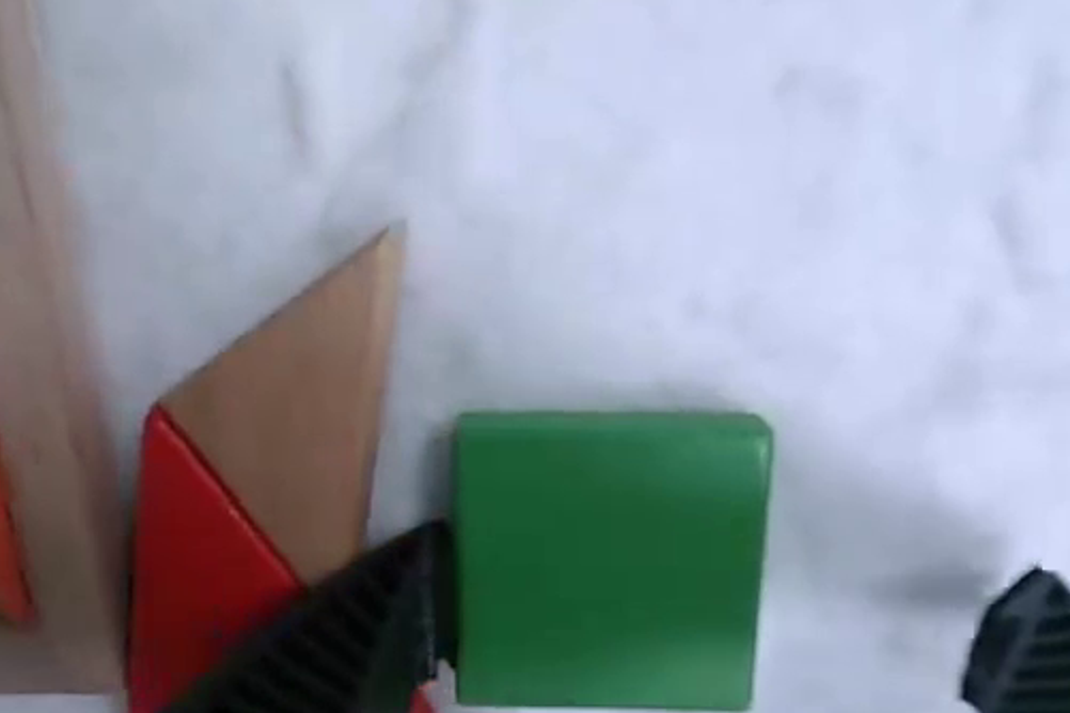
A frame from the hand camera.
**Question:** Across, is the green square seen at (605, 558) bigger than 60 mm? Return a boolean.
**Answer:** false

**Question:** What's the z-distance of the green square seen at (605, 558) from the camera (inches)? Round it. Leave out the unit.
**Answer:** 4

